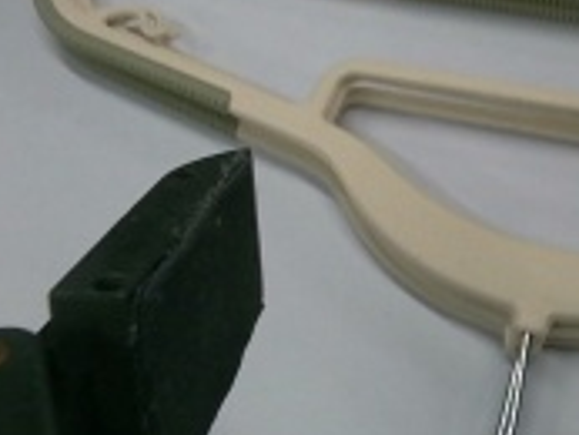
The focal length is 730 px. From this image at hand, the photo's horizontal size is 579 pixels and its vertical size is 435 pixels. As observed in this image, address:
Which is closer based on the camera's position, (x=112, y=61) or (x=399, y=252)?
(x=399, y=252)

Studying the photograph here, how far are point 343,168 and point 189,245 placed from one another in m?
0.133

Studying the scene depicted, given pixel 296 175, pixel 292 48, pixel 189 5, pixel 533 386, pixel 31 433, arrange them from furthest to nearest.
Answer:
1. pixel 189 5
2. pixel 292 48
3. pixel 296 175
4. pixel 533 386
5. pixel 31 433

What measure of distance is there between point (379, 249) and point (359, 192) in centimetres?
1.8

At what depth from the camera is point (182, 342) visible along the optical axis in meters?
0.083

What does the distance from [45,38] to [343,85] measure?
0.388 ft

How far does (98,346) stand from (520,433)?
4.88 inches

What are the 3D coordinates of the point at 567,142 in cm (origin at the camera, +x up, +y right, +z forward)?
(2.2, 8.3, 20.8)

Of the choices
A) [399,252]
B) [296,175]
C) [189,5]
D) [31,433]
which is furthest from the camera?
[189,5]

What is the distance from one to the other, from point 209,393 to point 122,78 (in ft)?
0.629

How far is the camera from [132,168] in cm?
24.0

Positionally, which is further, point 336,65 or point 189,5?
point 189,5

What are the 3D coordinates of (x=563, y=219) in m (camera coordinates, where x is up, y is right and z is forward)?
(-0.001, 0.076, 0.195)

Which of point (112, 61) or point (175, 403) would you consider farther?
point (112, 61)

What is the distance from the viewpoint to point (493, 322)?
182 mm

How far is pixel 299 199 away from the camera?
219 millimetres

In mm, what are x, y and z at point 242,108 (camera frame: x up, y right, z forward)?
(34, -14, 234)

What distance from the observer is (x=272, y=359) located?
0.194 meters

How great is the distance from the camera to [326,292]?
0.201 meters

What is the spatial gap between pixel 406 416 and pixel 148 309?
0.116 m

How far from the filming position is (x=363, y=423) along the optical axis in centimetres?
18.0

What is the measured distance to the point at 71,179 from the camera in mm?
243

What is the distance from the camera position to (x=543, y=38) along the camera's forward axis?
23.2 cm
